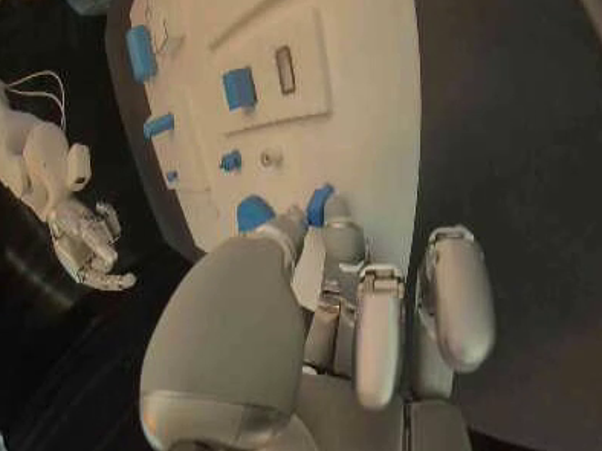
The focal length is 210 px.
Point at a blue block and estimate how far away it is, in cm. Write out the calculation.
Position in the image: (237, 83)
Edge pixels: (235, 69), (243, 107)
Apparent size = sqrt((243 - 235)^2 + (107 - 69)^2) = 39 px
Real size: about 2.4 cm
Depth = focal length * real size / apparent size = 210 * 2.4 / 39 = 12.9 cm
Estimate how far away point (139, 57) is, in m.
0.183
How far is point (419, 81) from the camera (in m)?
0.081
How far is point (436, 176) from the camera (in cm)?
10.1
